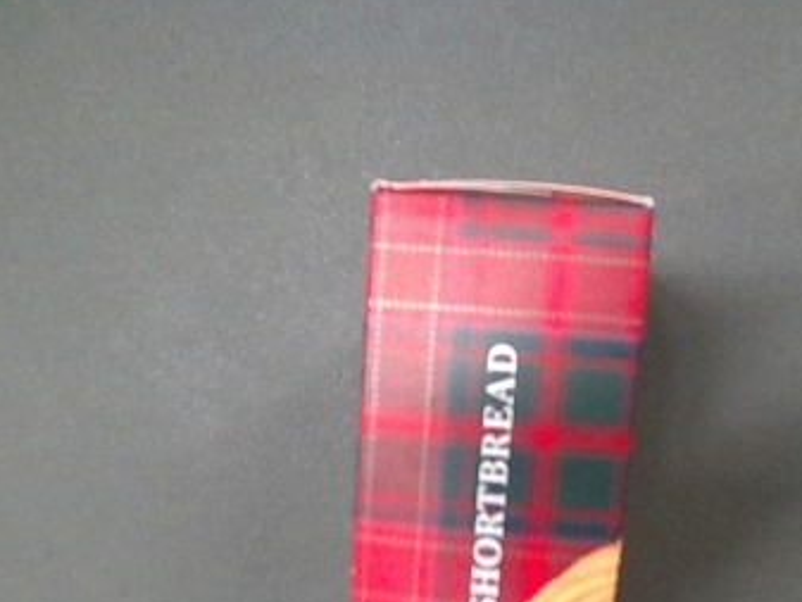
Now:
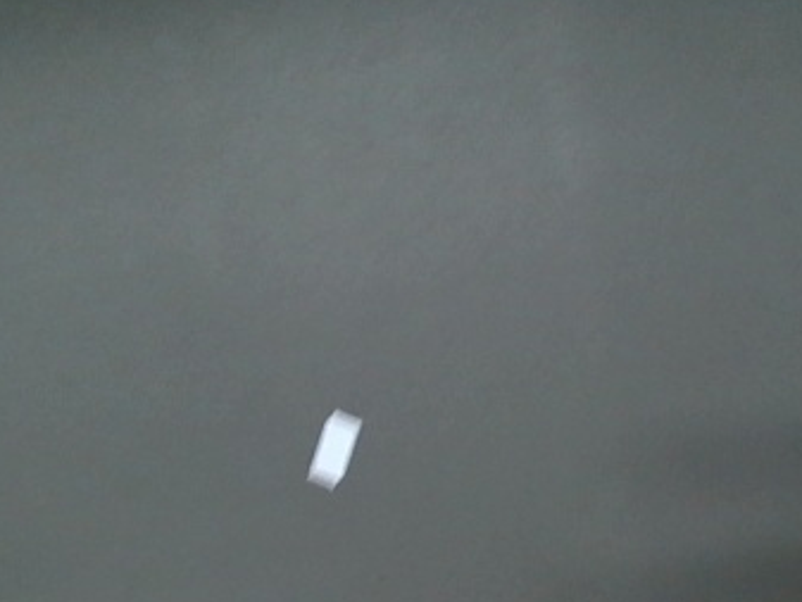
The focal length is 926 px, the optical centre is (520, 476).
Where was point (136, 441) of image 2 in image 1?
out of view
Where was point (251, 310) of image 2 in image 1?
[309, 502]
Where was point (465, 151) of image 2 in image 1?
[718, 66]
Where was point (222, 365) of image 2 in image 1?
out of view
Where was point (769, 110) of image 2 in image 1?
out of view
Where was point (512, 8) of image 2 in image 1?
out of view
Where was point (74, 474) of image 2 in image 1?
out of view
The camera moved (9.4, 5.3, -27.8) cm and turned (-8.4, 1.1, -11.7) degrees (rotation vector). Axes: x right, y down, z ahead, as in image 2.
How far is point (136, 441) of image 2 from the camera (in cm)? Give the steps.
Match in image 1: out of view, so can't triangulate
Depth by eye ≈ 54.0 cm
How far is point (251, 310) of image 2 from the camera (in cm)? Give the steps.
Match in image 1: (309, 502)
Lens distortion: small
Without the rotation = (309, 502) rotated by (8.4, -1.1, 11.7) degrees = (301, 320)
Disparity in x = 301 - 251 = 50 px
Pixels from centre = 301 - 520 = -219 px
Depth = (focal length * move right - pixels from centre * move ahead) / disparity = (926 * 9.4 - (-219) * (-27.8)) / 50 = (8704.4 - 6088.2) / 50 = 2616.2 / 50 = 52.3 cm
